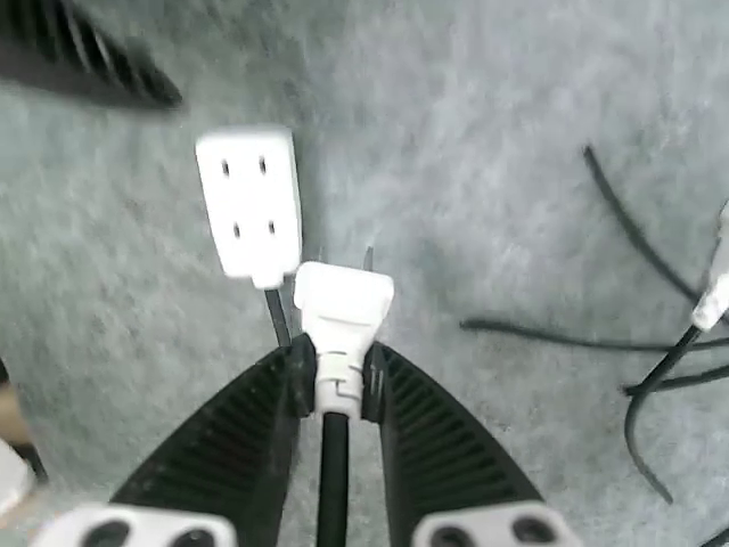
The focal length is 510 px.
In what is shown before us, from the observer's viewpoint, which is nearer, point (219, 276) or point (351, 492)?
point (219, 276)

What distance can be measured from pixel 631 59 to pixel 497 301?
0.325 feet

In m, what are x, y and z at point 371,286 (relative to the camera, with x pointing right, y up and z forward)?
(-0.001, -0.003, 0.125)

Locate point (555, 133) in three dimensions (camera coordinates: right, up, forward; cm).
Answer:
(6.5, 5.0, 18.5)

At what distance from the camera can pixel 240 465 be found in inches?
3.46

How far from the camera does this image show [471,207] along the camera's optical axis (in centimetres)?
19.5

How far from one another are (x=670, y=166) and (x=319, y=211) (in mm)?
132

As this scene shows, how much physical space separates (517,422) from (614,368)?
4.9 centimetres

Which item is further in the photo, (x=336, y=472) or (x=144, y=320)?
(x=144, y=320)

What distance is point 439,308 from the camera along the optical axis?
212mm

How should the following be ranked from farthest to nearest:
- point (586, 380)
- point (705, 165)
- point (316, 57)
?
point (586, 380), point (705, 165), point (316, 57)

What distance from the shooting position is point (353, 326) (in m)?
0.12

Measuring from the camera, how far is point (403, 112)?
17.9 cm

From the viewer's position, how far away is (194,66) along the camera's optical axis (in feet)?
0.56

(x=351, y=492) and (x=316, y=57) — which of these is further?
(x=351, y=492)

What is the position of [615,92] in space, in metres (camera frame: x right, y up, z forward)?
(0.084, 0.063, 0.180)

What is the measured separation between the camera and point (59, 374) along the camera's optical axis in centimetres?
21.7

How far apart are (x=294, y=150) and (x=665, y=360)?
16.7 centimetres

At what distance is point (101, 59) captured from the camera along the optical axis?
0.314 ft

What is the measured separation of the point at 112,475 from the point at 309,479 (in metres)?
0.09

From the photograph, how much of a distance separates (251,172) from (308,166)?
0.084ft

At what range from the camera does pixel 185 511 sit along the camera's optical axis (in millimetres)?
77

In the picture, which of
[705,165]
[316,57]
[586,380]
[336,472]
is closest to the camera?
[336,472]
